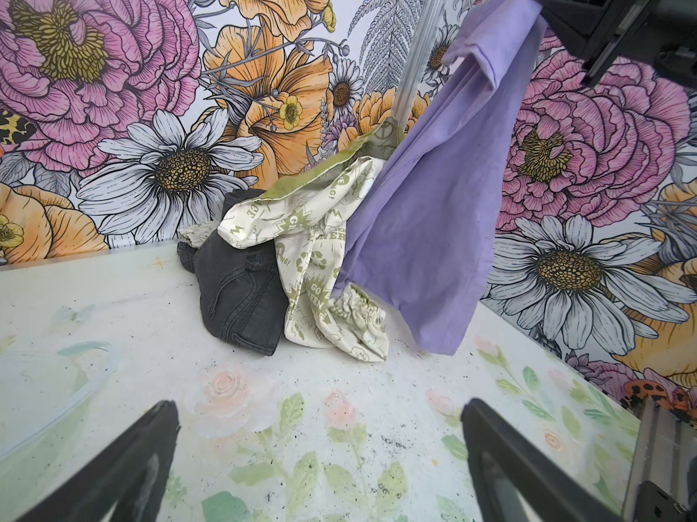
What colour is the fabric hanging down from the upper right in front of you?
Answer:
The hanging fabric is purple.
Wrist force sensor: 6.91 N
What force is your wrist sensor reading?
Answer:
6.91 N
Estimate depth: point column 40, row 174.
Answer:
~0.399 meters
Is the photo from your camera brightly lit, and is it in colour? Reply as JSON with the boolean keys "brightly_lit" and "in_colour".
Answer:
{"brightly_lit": true, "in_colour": true}
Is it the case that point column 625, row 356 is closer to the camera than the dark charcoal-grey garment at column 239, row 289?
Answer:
No
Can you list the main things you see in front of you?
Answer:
I see a pile of fabric items, a piece of fabric held up above the table, a table surface with a faded floral print, a wall covered in large flowers, and dark gripper parts at the edges.
